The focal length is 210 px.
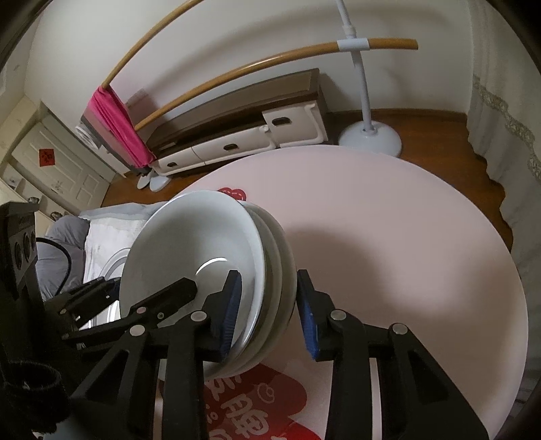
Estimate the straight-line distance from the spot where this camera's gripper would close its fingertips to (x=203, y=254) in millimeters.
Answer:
55

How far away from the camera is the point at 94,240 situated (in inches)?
36.45

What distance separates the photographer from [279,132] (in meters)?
1.078

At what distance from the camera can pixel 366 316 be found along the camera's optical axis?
136 millimetres

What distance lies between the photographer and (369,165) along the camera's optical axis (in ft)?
0.628

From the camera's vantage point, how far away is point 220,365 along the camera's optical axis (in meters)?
0.076

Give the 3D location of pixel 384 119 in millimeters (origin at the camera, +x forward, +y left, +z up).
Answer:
(1078, -769, 669)

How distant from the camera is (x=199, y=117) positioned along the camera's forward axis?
120.9cm

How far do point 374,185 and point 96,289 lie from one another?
0.270 meters

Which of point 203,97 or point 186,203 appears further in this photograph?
point 203,97

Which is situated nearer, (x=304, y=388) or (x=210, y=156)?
(x=304, y=388)

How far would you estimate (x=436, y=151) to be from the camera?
84.3 centimetres

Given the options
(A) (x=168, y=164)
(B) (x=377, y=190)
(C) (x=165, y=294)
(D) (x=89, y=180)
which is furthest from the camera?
(D) (x=89, y=180)

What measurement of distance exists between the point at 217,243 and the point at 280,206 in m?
0.095

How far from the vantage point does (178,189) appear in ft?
5.432

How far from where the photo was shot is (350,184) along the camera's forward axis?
0.193 meters

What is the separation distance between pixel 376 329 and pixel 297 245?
12.4 centimetres

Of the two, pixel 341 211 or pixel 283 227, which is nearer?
pixel 341 211

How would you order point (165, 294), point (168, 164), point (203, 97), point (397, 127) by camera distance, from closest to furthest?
1. point (165, 294)
2. point (397, 127)
3. point (203, 97)
4. point (168, 164)

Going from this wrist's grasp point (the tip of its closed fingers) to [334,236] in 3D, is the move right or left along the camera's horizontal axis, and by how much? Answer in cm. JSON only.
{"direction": "right", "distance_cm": 5.9}

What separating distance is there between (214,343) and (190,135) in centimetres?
144.6

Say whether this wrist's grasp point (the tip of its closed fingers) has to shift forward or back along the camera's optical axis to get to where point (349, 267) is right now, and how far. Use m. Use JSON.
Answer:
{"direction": "forward", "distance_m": 0.031}

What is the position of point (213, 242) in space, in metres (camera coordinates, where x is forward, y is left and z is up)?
(0.145, 0.038, -0.014)

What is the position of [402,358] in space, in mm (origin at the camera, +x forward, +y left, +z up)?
(49, -47, -47)

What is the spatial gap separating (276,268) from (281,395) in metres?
0.125

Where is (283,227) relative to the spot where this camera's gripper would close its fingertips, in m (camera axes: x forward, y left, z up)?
(0.078, -0.016, 0.032)

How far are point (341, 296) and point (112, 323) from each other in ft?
0.536
